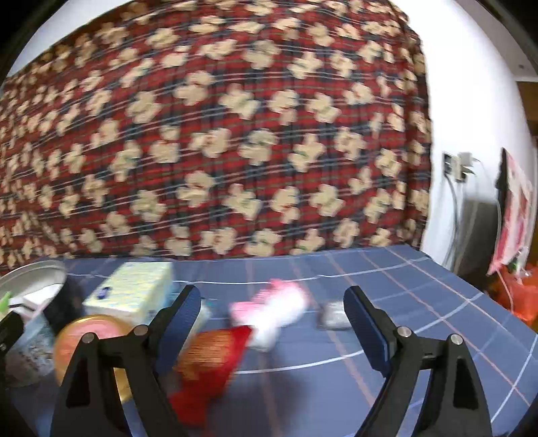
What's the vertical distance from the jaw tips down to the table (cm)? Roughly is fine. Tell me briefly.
The drop is 12 cm.
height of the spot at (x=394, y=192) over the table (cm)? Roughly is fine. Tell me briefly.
Its height is 15 cm.
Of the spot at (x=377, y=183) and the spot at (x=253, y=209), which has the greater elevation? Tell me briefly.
It's the spot at (x=377, y=183).
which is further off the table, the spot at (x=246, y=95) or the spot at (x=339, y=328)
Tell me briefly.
It's the spot at (x=246, y=95).
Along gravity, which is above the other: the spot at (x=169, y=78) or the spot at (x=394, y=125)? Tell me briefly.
The spot at (x=169, y=78) is higher.
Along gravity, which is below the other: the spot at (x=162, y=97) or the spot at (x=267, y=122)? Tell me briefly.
It's the spot at (x=267, y=122).
